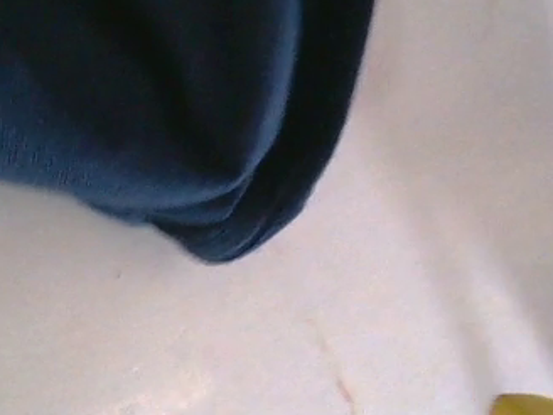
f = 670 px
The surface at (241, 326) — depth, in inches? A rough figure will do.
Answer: 7 inches
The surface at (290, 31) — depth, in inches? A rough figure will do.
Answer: 7 inches
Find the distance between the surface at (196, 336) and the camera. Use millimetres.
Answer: 180 millimetres
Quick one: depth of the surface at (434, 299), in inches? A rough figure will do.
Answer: 9 inches
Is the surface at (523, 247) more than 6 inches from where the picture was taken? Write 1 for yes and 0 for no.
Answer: 1
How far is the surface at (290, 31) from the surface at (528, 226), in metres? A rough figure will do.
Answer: 0.15 metres
